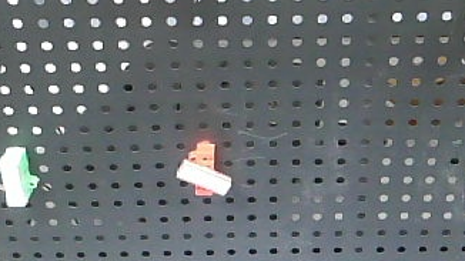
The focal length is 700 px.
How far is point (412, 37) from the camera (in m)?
0.45
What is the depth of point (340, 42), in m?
0.45
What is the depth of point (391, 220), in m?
0.51
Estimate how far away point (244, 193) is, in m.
0.50
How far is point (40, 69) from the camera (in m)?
0.45
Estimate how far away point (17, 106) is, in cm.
46.3
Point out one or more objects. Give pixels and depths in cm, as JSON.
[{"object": "black perforated pegboard panel", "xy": [137, 26], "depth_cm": 43.9}]
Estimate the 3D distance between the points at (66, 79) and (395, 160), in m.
0.23
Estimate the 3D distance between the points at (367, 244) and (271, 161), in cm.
10.2
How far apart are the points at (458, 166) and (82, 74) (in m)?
0.26
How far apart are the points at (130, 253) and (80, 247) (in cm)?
3.7
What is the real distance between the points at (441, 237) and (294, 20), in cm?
20.7
